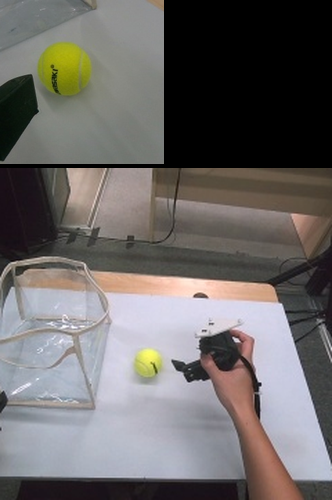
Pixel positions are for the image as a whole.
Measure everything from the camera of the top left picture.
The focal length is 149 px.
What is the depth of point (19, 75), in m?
0.222
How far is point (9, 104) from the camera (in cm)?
6.5
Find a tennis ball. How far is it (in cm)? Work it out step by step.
Position in the image: (64, 68)
Opposite edges: (37, 68), (91, 68)
Apparent size = 91 - 37 = 54 px
True size ≈ 6.2 cm
Depth = focal length · true size / apparent size = 149 · 6.2 / 54 = 17.1 cm
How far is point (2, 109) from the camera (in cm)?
6.1
